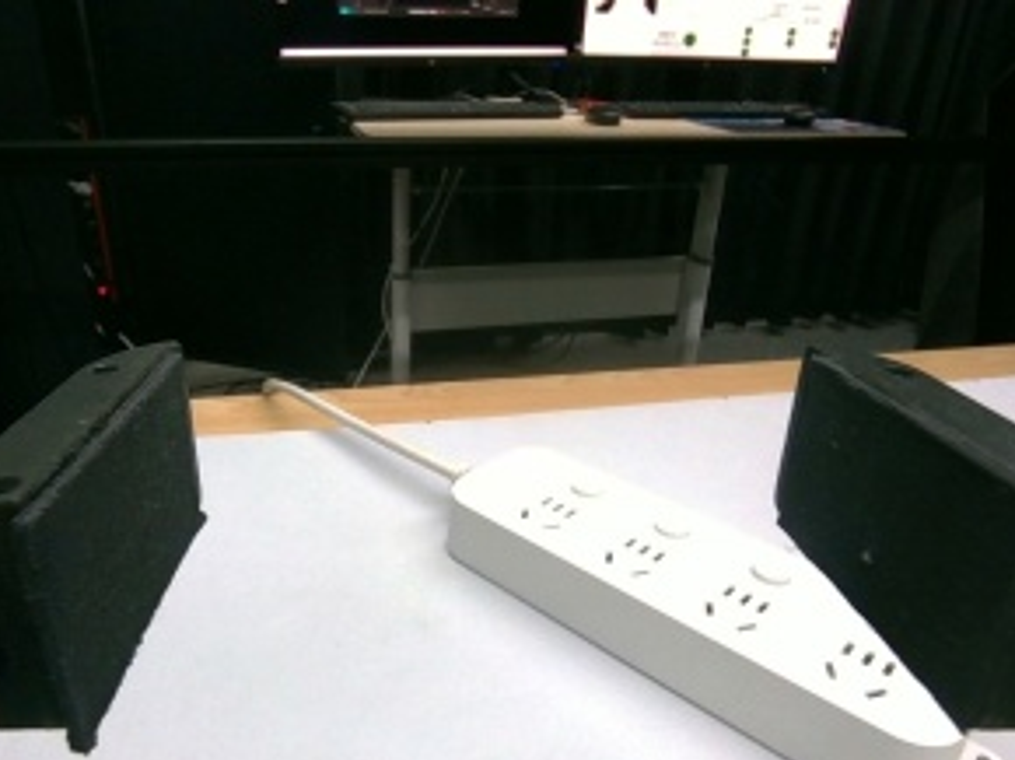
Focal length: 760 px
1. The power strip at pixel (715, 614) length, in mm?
Around 201mm, longest side.
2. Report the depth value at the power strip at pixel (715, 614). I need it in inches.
Looks like 10.4in.
